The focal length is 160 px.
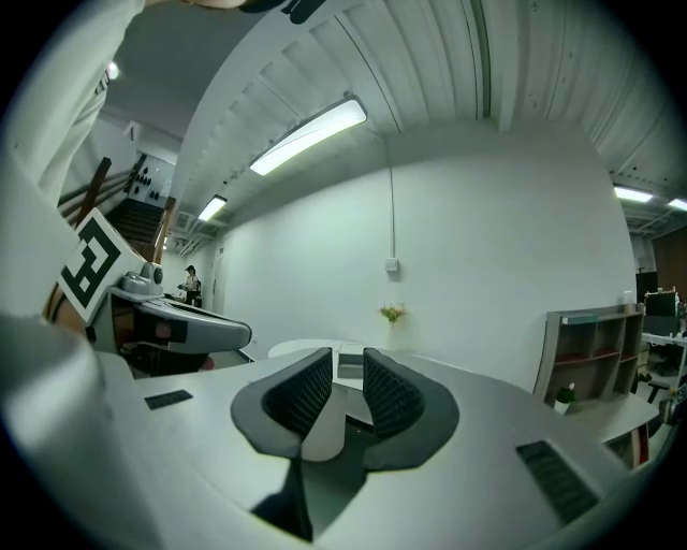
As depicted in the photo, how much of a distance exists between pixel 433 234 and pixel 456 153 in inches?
27.63

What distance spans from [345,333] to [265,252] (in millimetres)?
1466

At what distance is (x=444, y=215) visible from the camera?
95.9 cm

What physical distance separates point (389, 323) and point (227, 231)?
3.63 metres

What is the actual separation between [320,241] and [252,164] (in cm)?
97.1

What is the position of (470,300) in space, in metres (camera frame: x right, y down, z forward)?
(0.735, 0.172, 0.827)

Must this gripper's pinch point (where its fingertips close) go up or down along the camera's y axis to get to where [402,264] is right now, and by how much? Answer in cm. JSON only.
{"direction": "up", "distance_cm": 9.7}

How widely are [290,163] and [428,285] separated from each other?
1.95 meters

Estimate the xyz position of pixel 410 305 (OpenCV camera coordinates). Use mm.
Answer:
(416, 224, 1014)

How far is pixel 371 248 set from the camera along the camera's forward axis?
3.976 ft

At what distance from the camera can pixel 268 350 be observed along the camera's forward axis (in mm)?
1727

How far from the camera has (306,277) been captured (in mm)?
1529

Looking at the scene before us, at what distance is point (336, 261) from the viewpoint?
4.478 feet

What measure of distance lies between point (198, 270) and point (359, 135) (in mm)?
5724

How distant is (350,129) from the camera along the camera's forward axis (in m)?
1.22

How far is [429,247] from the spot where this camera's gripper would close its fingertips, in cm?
106.3

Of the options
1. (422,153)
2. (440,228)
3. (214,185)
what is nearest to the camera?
(440,228)

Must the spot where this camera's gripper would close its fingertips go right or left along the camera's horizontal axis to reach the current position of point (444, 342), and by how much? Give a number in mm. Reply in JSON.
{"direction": "right", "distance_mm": 608}

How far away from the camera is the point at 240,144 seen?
1.30 m

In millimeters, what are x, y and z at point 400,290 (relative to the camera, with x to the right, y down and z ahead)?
(363, 130, 1060)

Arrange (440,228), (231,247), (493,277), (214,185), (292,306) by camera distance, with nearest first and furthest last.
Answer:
(493,277), (440,228), (292,306), (214,185), (231,247)

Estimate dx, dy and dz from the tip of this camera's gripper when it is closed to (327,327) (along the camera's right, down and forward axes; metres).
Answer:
(-0.152, 0.417, 1.221)

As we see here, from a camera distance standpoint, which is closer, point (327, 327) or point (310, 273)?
point (327, 327)

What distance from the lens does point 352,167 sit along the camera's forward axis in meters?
1.42

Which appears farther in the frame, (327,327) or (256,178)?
(256,178)

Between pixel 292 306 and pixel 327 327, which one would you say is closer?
pixel 327 327

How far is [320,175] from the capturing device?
1636 mm
